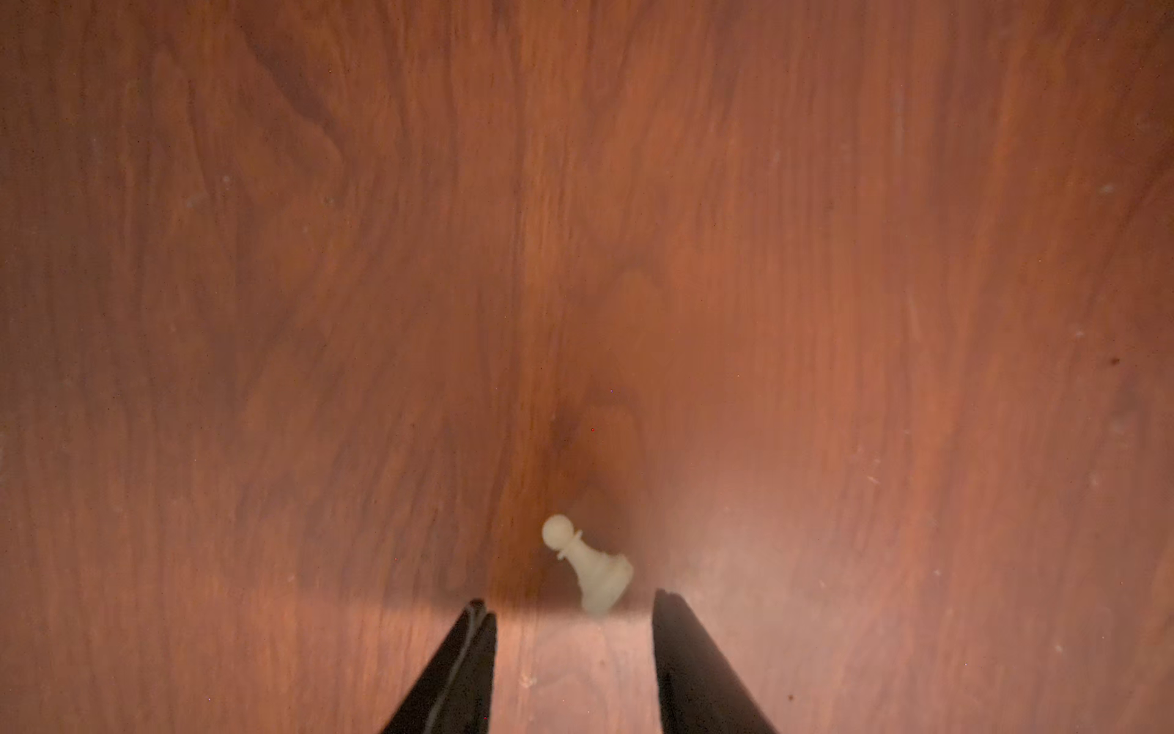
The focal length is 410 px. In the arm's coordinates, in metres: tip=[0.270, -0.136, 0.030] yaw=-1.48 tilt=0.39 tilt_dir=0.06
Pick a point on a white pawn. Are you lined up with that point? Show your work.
White pawn: pixel (605, 572)
Where the gripper would land: (580, 552)
Gap right in the image ≈ 0.008 m
Gap up in the image ≈ -0.006 m
Image right, in the arm's axes = (cos(yaw), sin(yaw)) = (cos(-1.48), sin(-1.48)) = (0.091, -0.996)
Image up, in the arm's axes = (-sin(yaw), cos(yaw)) = (0.996, 0.091)
Move = gap right × image right + gap up × image up = 0.008 × (0.091, -0.996) + (-0.006) × (0.996, 0.091) = (-0.005, -0.009) m
Target = tip + move = (0.270, -0.136) + (-0.005, -0.009) = (0.265, -0.145) m
Length of the move = √((-0.005)² + (-0.009)²) = 0.010 m
Lined up (within 0.02 m)? 0.010 < 0.02, so yes
